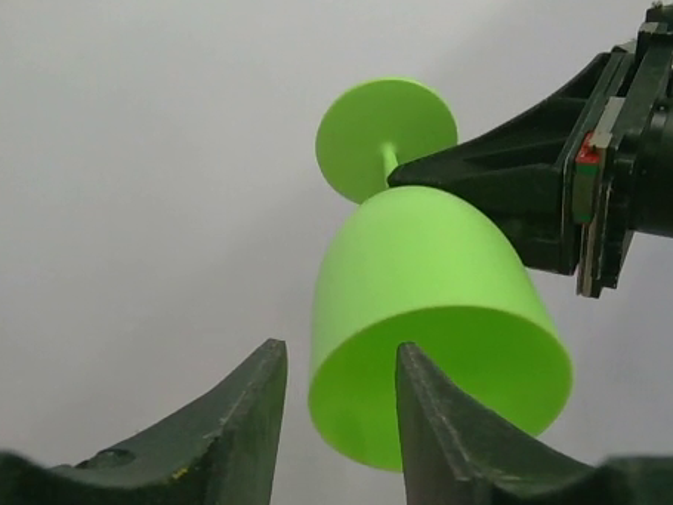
In this image, the depth of the spot at pixel (290, 425) is roughly twenty-one inches.
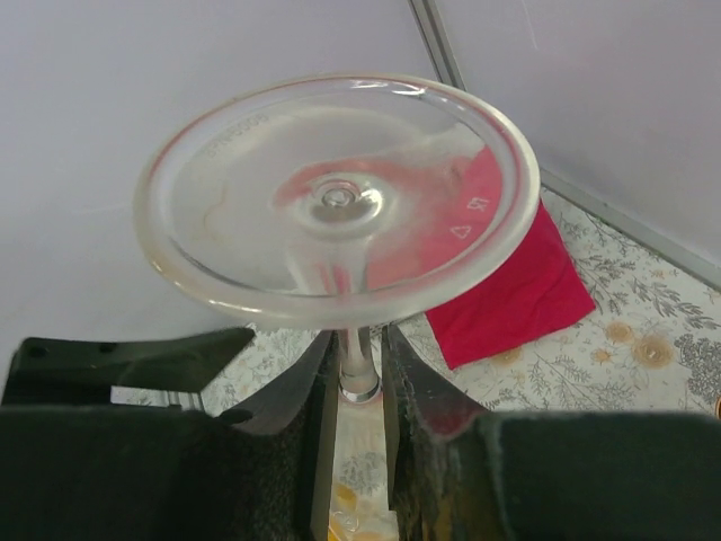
In this image, the depth of the spot at pixel (119, 240) is roughly twenty-eight inches.
